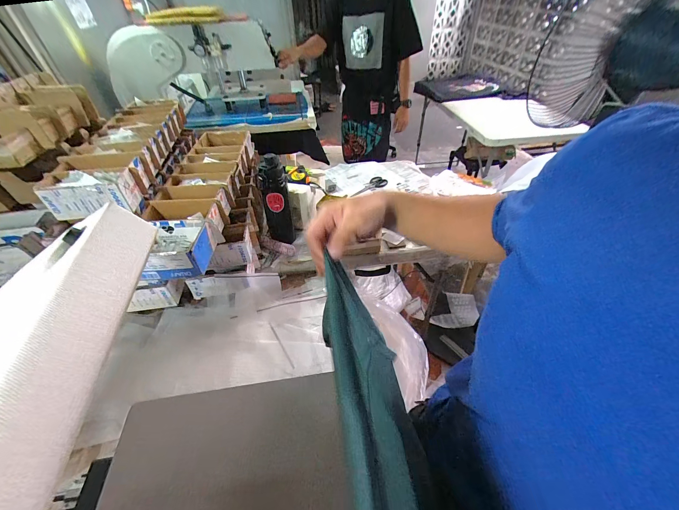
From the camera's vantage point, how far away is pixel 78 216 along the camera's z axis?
2.037 ft

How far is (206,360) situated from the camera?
67.1 centimetres

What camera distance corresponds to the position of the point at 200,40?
1.16 meters

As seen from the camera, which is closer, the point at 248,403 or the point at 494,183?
the point at 248,403

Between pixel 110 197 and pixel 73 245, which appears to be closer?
pixel 73 245

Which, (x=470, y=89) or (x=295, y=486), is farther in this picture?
(x=470, y=89)

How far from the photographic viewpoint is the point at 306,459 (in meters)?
0.43

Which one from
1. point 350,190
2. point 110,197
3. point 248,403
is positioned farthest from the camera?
point 350,190

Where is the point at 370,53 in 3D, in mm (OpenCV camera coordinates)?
(184, -1190, 1686)

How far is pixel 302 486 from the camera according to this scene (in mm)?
410

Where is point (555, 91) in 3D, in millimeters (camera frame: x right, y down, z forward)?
(541, -409, 716)

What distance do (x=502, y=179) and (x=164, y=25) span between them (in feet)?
5.54

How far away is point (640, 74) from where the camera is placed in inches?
25.58

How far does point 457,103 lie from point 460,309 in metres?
1.50

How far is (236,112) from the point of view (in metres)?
1.33

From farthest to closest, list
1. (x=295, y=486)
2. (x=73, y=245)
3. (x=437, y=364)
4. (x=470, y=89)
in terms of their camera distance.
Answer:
(x=470, y=89)
(x=437, y=364)
(x=295, y=486)
(x=73, y=245)

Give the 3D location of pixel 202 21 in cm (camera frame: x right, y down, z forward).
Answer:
(-53.8, -91.7, 112.2)

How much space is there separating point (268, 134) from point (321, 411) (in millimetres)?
1197

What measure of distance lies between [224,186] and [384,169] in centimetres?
72.9

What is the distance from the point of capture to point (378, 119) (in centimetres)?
167.7

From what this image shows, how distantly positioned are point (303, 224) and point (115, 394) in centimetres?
64.1

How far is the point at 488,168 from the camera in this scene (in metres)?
1.88

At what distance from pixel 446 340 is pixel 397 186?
80.5 centimetres
